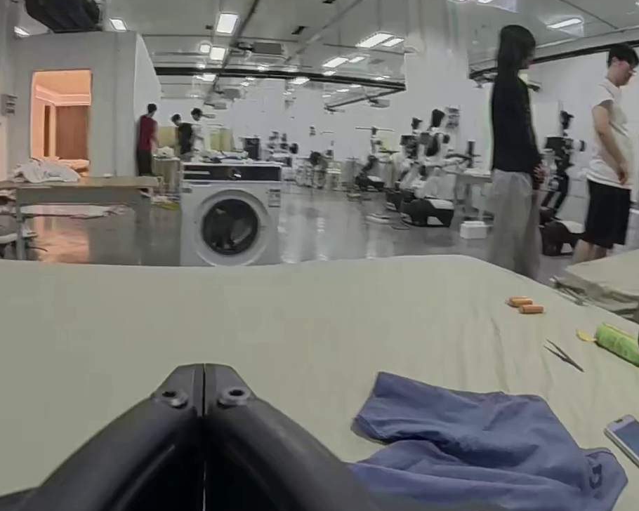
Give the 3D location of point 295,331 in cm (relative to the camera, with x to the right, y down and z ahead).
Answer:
(-4.6, 15.9, 83.1)

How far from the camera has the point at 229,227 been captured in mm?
2340

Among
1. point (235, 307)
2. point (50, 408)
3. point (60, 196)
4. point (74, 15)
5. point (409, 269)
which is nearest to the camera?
point (50, 408)

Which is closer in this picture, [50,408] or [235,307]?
[50,408]

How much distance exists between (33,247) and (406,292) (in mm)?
3440

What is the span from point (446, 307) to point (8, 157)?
7365 mm

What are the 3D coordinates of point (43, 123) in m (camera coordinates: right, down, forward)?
(-4.892, -2.321, 5.633)

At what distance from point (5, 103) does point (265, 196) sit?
5.903 meters

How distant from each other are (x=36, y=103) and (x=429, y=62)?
743.3cm

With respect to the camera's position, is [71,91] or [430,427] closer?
[430,427]

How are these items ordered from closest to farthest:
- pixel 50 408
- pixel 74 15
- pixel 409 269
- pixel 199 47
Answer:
pixel 50 408 < pixel 409 269 < pixel 74 15 < pixel 199 47

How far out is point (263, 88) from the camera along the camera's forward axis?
7.932 metres

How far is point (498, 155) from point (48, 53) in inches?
280.11

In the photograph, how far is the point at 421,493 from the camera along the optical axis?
42.9 centimetres

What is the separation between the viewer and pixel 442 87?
7048 mm

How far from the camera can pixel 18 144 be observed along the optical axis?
5360mm

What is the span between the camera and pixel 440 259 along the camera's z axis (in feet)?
4.828

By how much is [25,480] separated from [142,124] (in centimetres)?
679.8

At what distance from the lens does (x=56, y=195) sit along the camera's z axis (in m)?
1.818

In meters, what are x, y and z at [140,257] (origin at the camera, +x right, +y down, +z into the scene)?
(-1.530, 0.048, 3.204)

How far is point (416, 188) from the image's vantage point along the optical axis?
5.436 metres

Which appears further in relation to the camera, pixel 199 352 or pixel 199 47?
pixel 199 47

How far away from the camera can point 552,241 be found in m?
3.983
